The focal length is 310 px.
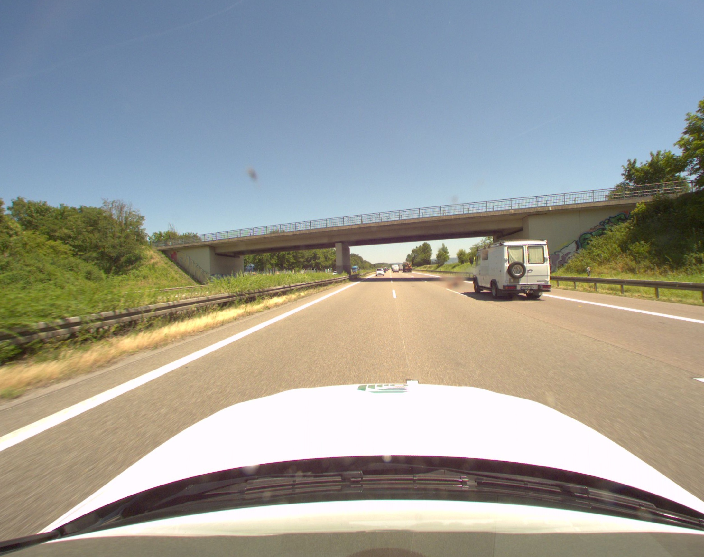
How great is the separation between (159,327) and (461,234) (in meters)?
38.4

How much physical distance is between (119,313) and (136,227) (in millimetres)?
53779

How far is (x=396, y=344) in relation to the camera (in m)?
6.21

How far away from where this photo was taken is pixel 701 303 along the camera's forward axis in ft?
32.2

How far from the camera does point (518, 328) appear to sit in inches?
287

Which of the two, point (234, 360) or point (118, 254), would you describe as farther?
point (118, 254)

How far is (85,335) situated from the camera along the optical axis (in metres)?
7.16

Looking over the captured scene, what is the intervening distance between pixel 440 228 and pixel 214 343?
32134 mm

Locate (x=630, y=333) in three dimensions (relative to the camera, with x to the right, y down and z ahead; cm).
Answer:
(604, 118, 630)

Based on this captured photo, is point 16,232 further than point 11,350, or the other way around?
point 16,232

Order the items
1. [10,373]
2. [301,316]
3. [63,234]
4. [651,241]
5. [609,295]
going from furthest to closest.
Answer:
1. [63,234]
2. [651,241]
3. [609,295]
4. [301,316]
5. [10,373]

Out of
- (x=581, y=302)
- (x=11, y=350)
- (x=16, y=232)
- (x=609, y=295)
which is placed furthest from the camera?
(x=16, y=232)

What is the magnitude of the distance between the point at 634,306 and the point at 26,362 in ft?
51.7

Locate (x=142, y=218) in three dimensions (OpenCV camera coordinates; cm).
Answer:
(-3231, -935, 5143)

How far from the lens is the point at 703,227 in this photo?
1954 cm

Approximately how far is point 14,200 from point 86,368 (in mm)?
70271

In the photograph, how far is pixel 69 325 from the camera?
20.4 ft

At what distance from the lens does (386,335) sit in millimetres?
7094

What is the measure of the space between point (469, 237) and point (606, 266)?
63.4ft

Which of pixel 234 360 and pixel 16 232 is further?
pixel 16 232

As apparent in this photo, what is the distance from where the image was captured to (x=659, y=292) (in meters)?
14.2

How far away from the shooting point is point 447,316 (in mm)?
9477

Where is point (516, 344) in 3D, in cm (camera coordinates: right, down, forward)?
(321, 126, 586)
